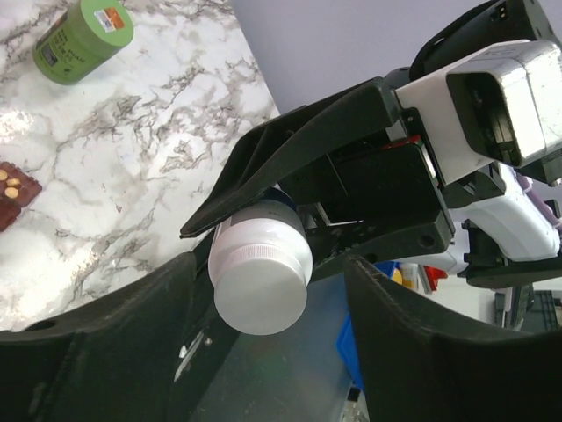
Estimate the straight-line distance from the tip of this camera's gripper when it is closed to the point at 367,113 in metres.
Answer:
0.08

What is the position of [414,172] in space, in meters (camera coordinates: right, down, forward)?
(0.067, -0.022, 0.177)

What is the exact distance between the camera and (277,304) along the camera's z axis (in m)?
0.14

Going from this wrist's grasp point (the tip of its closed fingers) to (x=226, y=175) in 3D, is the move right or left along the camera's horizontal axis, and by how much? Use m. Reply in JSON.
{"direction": "left", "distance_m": 0.028}

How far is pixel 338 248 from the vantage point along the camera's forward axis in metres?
0.20

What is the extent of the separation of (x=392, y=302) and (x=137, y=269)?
392mm

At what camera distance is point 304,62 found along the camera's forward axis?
2.235 feet

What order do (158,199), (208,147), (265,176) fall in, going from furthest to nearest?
(208,147), (158,199), (265,176)

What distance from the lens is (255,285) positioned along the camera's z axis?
14.2cm

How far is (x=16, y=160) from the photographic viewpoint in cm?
32.9

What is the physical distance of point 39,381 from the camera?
5.6cm

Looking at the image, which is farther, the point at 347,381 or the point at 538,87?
the point at 347,381

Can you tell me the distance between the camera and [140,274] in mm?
422

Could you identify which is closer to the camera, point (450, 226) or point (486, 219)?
point (450, 226)

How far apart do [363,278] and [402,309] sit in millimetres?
26

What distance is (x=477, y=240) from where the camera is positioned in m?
0.46

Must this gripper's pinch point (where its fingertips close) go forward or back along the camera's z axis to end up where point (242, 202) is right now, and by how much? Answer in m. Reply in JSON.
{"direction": "forward", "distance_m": 0.026}

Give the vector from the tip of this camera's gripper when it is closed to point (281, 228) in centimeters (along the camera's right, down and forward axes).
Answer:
(0.5, -1.3, 1.0)

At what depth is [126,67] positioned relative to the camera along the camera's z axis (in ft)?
1.44

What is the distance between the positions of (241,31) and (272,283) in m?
0.64

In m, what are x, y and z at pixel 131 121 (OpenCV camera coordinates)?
(-0.194, -0.119, 0.436)

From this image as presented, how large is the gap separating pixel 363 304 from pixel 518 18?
0.586ft

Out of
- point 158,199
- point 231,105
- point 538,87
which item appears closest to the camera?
point 538,87

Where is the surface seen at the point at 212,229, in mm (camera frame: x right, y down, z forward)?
(-108, 22, 527)

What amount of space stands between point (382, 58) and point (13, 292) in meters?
0.64

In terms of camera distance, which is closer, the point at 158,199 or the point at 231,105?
the point at 158,199

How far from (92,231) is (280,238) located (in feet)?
1.01
